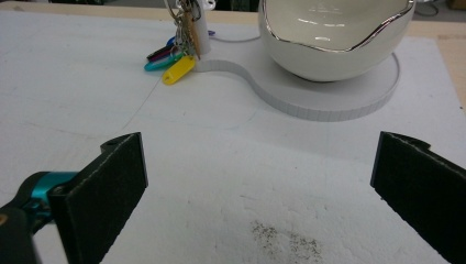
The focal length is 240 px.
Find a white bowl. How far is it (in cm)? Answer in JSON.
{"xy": [329, 37], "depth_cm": 27.2}
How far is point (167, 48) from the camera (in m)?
0.311
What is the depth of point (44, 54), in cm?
36.4
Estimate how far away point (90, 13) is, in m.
0.457
